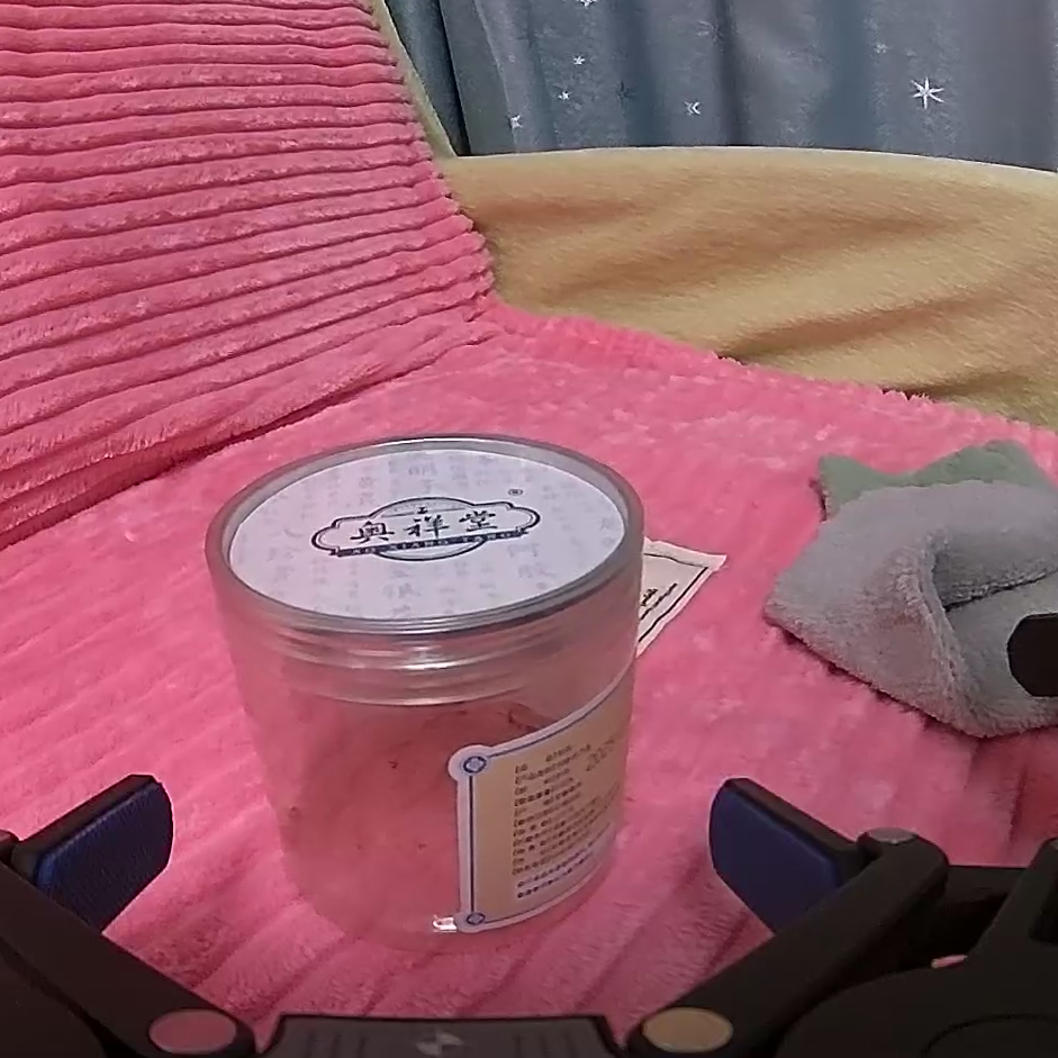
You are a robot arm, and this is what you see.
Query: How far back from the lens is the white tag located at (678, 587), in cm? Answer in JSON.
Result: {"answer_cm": 28.6}
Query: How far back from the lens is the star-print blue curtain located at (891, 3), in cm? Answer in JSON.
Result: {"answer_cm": 50.3}
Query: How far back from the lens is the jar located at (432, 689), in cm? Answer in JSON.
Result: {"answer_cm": 13.6}
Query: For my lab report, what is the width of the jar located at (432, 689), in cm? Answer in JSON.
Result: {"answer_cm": 7.2}
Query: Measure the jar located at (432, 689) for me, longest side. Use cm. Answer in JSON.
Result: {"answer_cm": 11.1}
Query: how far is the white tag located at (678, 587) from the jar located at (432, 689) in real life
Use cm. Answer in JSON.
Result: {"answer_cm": 17.3}
